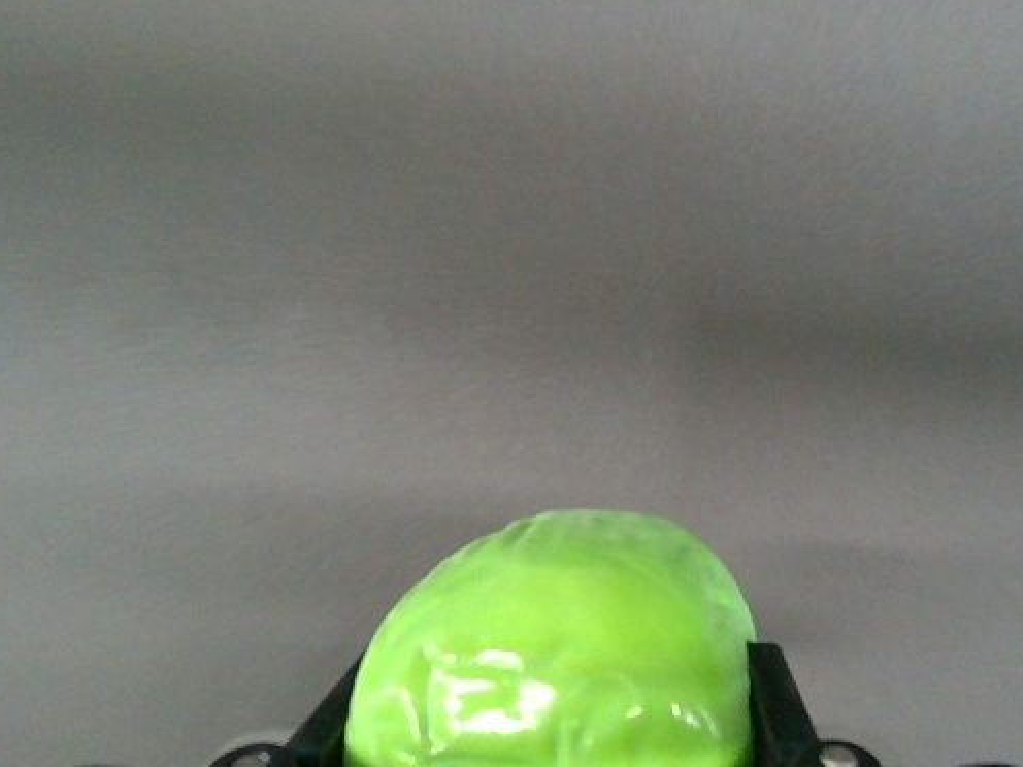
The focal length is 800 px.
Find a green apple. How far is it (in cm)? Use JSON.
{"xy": [549, 739], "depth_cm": 11.2}
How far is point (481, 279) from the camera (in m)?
0.27
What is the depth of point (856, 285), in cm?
25.9
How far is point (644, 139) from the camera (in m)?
0.26
